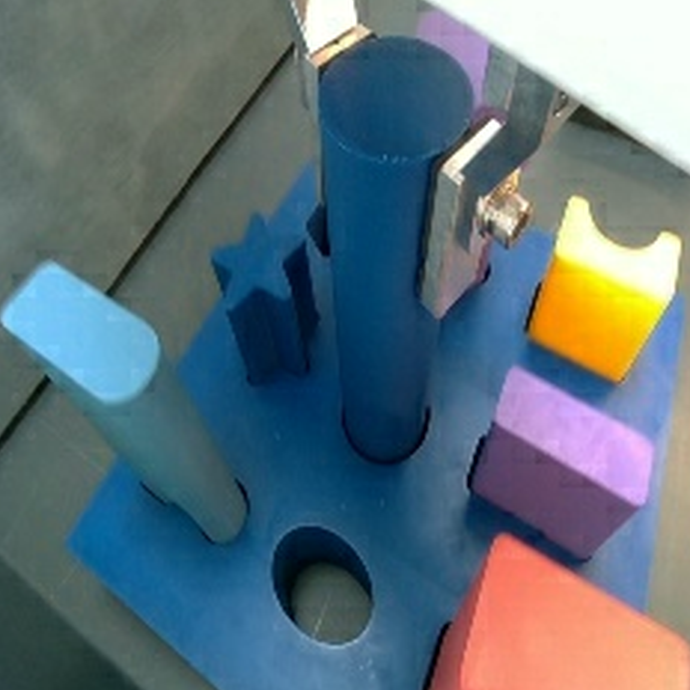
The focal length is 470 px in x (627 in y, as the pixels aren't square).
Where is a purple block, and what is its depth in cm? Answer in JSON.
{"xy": [560, 465], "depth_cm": 16.1}
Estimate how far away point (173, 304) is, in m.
0.327
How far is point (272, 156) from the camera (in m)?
0.390
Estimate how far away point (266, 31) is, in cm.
43.0
